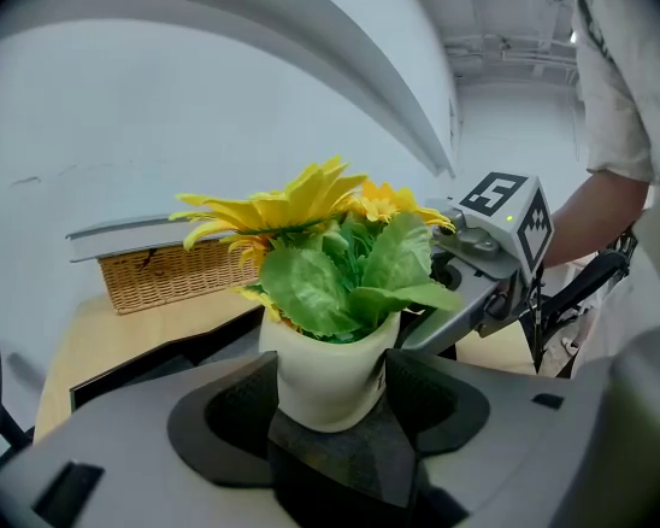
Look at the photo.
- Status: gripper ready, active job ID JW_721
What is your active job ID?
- JW_721
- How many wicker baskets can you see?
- I can see one wicker basket.
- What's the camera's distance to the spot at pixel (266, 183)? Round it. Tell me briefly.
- It's 46 cm away.
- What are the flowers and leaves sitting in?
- A cream-coloured pot
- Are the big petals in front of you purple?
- No, the big petals are yellow rather than purple.
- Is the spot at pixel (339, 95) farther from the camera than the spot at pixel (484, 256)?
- Yes.
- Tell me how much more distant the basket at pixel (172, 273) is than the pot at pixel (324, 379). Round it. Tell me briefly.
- by 16 cm
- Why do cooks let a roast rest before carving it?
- Resting helps the meat hold on to its juices when it is cut.
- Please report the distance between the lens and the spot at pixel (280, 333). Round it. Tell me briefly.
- 9 cm or so.
